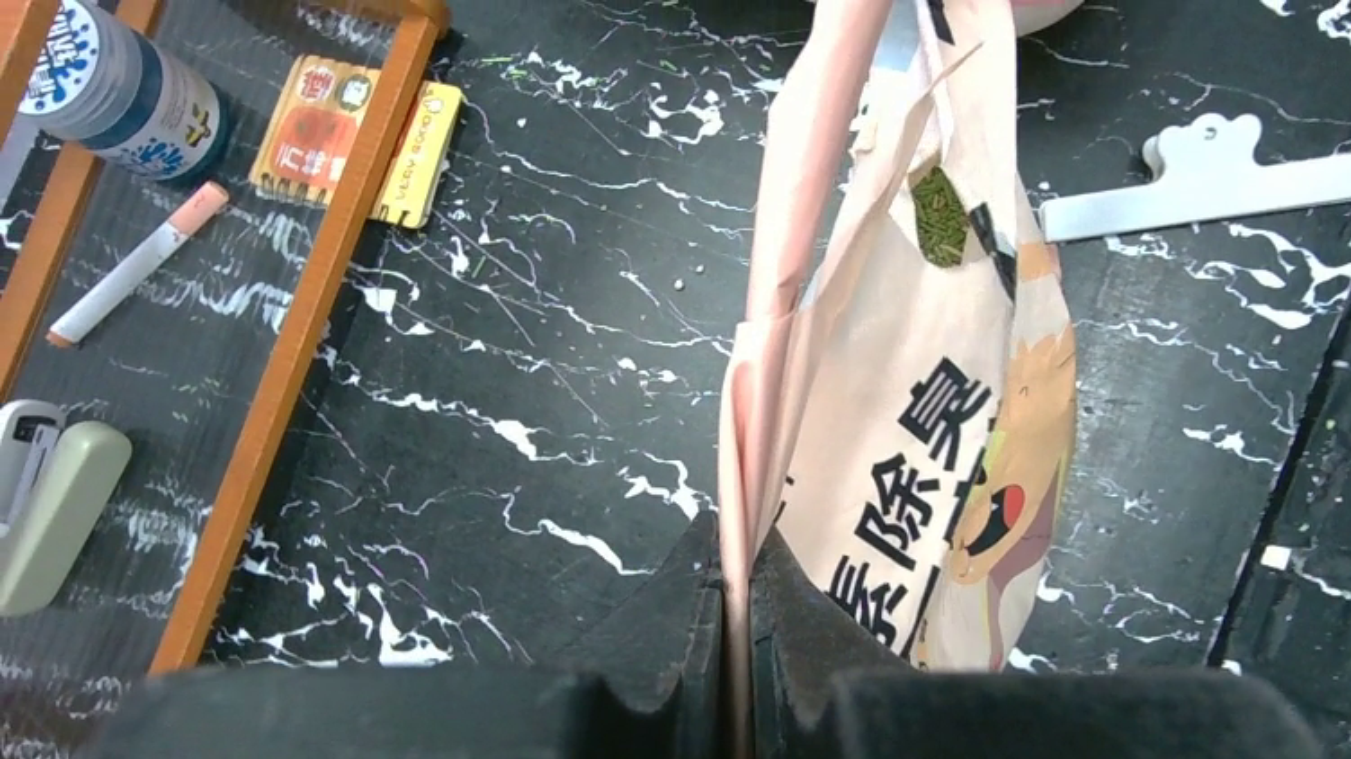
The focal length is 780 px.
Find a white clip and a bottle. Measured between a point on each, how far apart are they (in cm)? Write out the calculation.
White clip: pixel (1215, 184), depth ≈ 35.9 cm
Bottle: pixel (119, 99), depth ≈ 36.5 cm
Difference across the image ≈ 51.9 cm
Depth difference = 36.5 − 35.9 = 0.6 cm
Total distance = √(difference across the image² + depth difference²) = √(51.9² + 0.6²) = 51.9 cm
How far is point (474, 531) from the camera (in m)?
0.399
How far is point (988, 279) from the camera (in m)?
0.169
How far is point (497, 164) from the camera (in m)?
0.415
